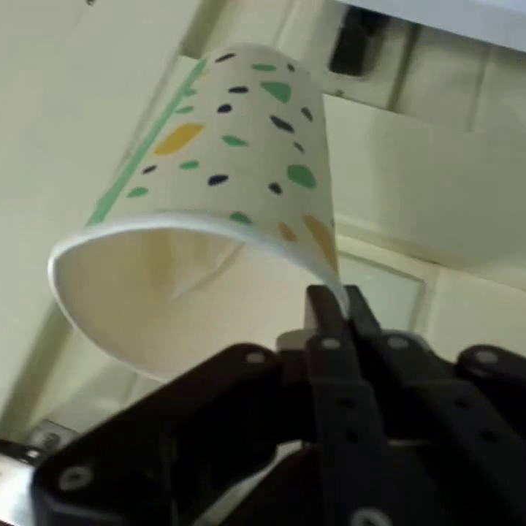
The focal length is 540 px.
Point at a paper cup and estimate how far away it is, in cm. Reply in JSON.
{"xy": [201, 249], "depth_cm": 21.8}
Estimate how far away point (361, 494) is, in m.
0.073
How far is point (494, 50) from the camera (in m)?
0.432
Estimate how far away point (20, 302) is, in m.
0.357
